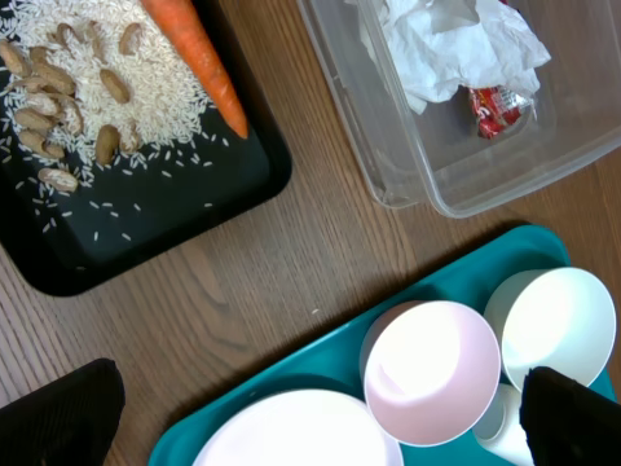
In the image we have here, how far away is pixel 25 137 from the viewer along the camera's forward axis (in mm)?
281

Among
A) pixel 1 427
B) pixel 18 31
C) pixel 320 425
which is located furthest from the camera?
pixel 320 425

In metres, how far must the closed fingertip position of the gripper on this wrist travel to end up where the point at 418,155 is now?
0.185

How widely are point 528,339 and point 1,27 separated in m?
0.481

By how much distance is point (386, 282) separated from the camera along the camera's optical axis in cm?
36.4

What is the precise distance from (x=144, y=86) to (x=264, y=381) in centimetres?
24.1

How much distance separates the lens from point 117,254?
31.0 cm

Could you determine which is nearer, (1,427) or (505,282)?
(1,427)

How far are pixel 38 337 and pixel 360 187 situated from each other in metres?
0.266

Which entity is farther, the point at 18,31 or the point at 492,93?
the point at 492,93

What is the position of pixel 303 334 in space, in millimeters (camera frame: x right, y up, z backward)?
(-6, -85, -351)

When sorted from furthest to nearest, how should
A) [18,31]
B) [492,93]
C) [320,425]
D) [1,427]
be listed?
[320,425], [492,93], [18,31], [1,427]

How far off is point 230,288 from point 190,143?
11.4 centimetres

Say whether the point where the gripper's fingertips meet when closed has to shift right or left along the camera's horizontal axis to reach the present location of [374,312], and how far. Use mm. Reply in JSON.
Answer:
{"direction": "right", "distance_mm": 52}

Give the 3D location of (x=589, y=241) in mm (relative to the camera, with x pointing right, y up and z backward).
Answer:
(280, -8, -411)

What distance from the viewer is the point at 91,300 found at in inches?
12.23

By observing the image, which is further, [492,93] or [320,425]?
[320,425]

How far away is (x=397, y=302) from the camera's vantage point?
36.1 cm

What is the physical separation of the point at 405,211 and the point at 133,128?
22.2 centimetres

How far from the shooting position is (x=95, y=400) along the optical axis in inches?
3.37

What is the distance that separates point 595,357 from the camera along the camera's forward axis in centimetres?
37.2

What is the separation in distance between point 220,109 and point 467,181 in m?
0.219

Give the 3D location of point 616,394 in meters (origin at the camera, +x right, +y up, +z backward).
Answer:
(0.333, -0.176, -0.442)

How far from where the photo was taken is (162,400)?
0.330 metres

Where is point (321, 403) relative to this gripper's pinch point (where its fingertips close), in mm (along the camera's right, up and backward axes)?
(7, -109, -257)

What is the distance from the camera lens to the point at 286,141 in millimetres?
330

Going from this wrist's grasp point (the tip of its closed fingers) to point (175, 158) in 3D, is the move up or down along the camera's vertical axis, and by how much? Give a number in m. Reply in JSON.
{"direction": "up", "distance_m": 0.088}
